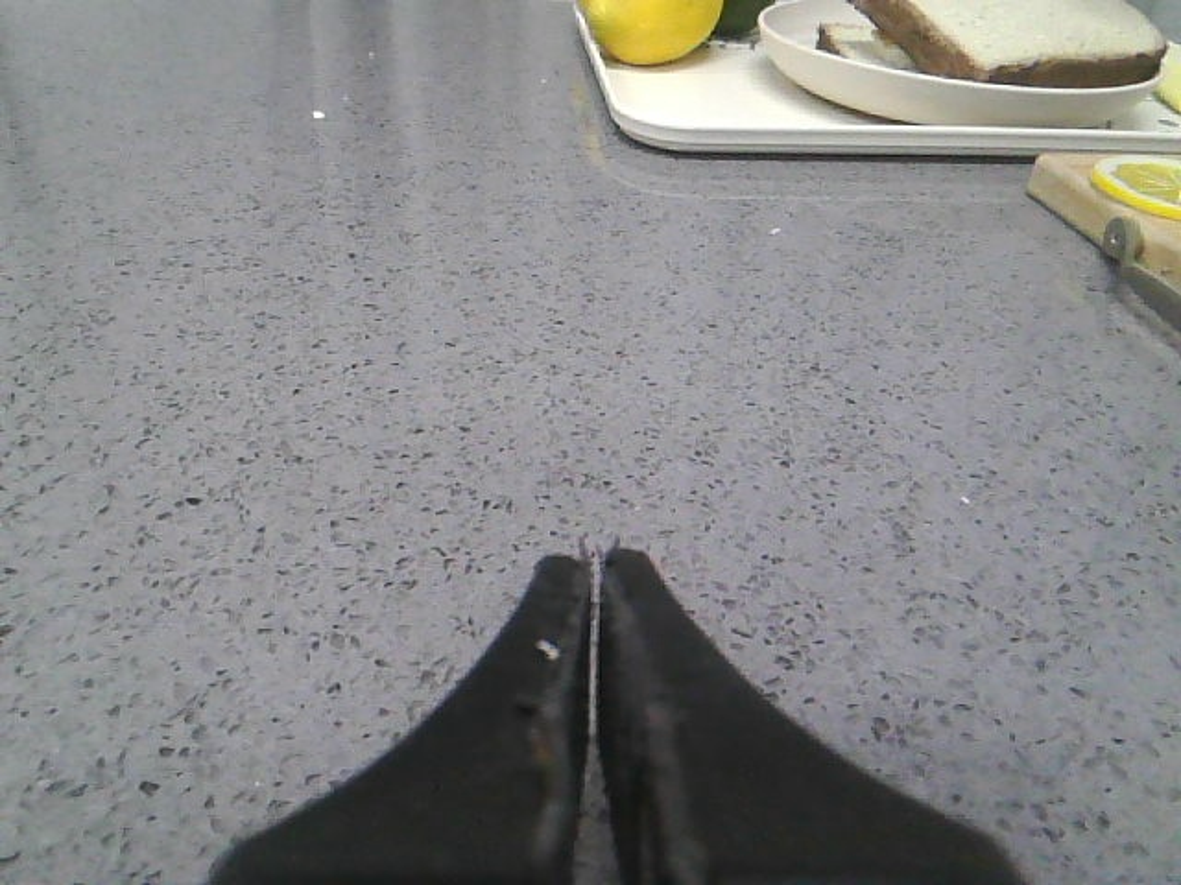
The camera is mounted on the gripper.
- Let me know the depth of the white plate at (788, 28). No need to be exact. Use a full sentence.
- The camera sees the white plate at (788, 28) at a depth of 20 in.
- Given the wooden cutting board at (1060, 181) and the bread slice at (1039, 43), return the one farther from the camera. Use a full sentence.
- Comparing how far the wooden cutting board at (1060, 181) and the bread slice at (1039, 43) are from the camera, the farther is the bread slice.
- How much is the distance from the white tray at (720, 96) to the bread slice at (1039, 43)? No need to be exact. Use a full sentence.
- The white tray at (720, 96) and the bread slice at (1039, 43) sit about 6 in from each other.
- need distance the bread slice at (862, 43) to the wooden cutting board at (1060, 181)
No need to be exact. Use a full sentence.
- The distance from the bread slice at (862, 43) to the wooden cutting board at (1060, 181) is 6 in.
